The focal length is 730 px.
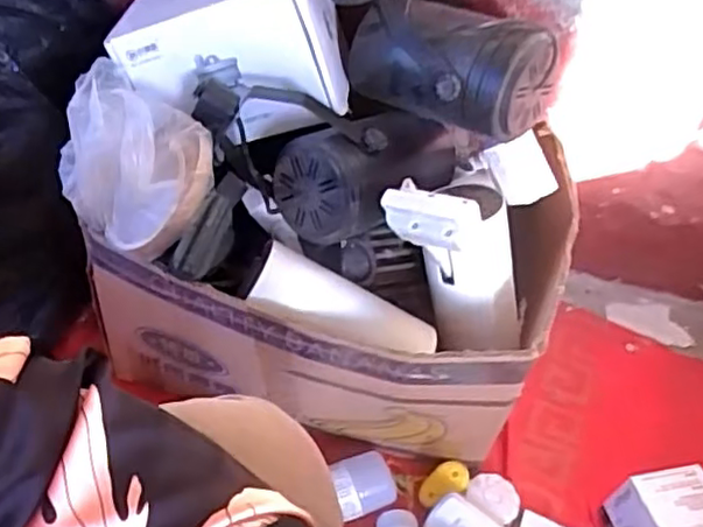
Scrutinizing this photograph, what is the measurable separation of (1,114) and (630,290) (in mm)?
794

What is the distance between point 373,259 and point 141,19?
1.060ft

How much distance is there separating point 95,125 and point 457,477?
516 millimetres

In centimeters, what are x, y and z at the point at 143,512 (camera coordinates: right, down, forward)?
(-7.8, 9.4, 26.9)

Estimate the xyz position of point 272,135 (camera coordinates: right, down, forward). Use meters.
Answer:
(-0.080, -0.128, 0.728)

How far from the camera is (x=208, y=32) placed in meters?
0.66

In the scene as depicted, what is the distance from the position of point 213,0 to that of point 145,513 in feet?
1.69

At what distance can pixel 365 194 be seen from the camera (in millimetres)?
643

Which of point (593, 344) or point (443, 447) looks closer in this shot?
point (443, 447)

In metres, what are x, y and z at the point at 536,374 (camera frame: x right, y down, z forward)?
(0.215, 0.132, 0.930)

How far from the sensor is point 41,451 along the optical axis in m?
0.27

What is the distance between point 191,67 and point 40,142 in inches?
8.26

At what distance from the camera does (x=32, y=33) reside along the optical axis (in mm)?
771

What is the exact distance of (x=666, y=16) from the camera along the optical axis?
70.9 centimetres

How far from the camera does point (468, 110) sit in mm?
642

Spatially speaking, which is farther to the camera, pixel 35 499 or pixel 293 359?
pixel 293 359

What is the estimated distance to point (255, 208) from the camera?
723 mm

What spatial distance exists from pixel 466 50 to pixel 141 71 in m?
0.31

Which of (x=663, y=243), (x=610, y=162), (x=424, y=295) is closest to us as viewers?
(x=424, y=295)

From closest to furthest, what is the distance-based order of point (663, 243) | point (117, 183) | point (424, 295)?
point (117, 183)
point (424, 295)
point (663, 243)

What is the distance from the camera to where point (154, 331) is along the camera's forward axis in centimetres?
75.5

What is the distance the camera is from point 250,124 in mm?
714
